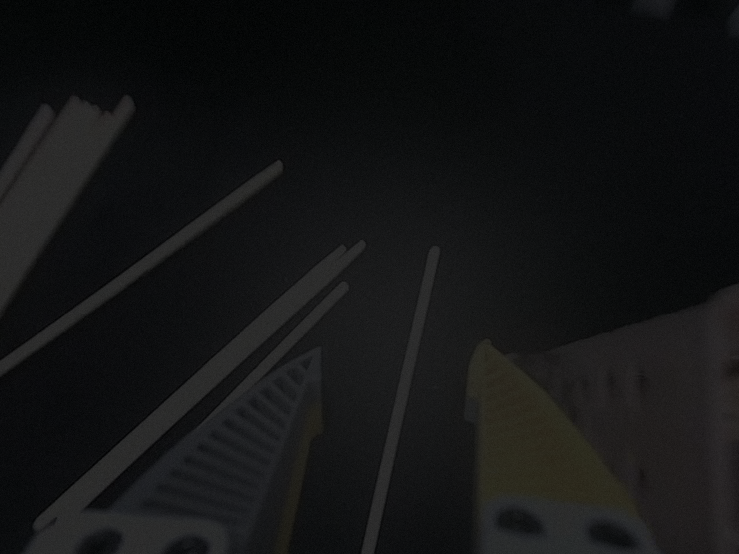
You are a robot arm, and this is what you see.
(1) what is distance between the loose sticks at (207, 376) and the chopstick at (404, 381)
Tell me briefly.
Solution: Looks like 0.104 m.
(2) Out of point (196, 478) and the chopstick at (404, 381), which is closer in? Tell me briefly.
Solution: Should be point (196, 478).
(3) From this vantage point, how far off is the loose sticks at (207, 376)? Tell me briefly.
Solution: About 0.270 m.
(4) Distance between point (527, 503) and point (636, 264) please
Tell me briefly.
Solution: Looks like 0.278 m.
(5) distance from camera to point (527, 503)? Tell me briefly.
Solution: Around 0.078 m.
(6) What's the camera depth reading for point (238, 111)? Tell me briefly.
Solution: Maybe 0.298 m.
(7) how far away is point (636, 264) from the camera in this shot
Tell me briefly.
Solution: Approximately 0.315 m.
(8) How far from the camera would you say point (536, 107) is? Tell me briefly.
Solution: Looks like 0.322 m.
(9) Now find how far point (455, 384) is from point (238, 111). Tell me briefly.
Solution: Estimated: 0.197 m.
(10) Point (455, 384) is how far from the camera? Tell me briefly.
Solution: About 0.291 m.
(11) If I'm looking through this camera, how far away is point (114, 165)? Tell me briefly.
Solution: The depth is 0.284 m.
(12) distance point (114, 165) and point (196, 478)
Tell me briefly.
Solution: I'd say 0.244 m.
